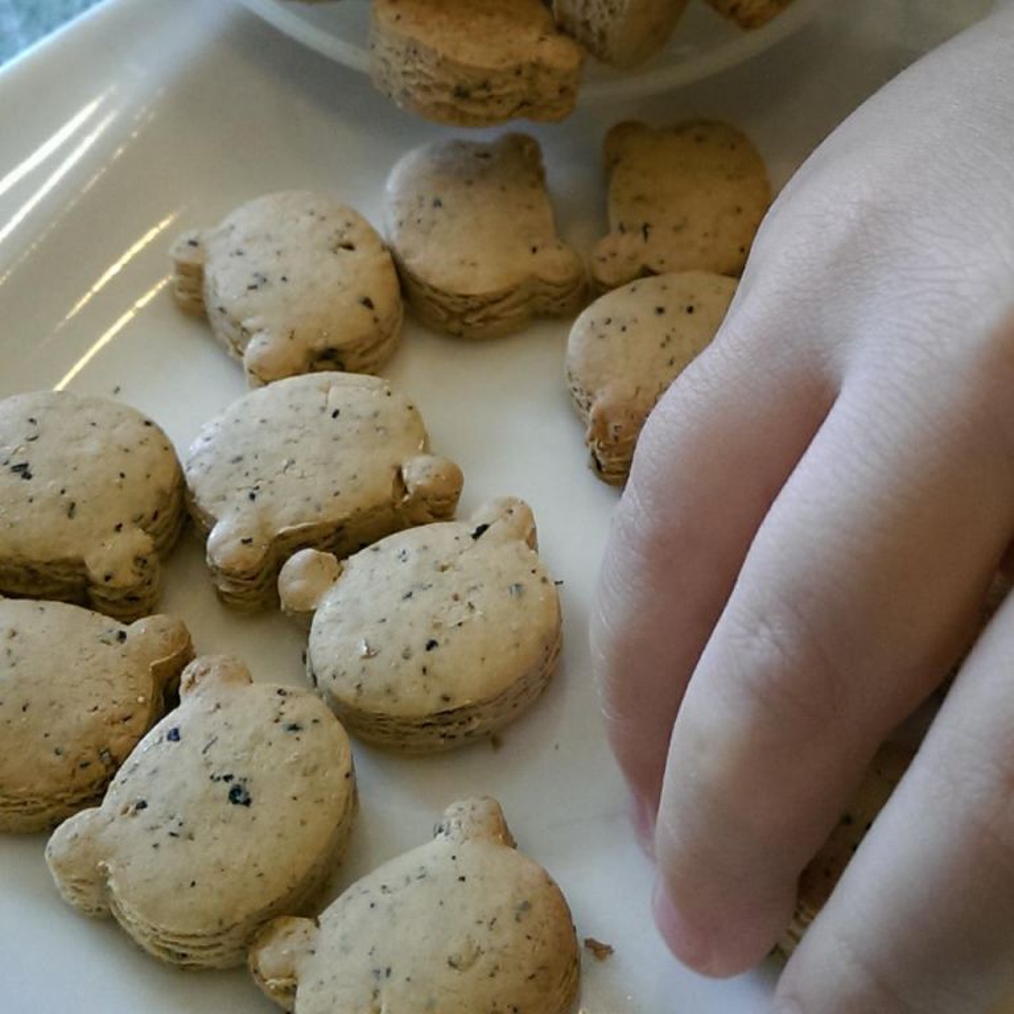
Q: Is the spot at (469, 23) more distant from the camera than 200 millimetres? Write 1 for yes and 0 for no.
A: 1
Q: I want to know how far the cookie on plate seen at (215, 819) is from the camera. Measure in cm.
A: Approx. 20.4 centimetres.
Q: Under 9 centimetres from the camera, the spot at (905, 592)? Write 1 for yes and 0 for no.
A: 0
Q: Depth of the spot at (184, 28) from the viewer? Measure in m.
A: Approx. 0.266 metres.
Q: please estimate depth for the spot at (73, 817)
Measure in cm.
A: Approx. 20.7 centimetres.
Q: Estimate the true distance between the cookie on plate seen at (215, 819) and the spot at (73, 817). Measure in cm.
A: Approx. 1.4 centimetres.
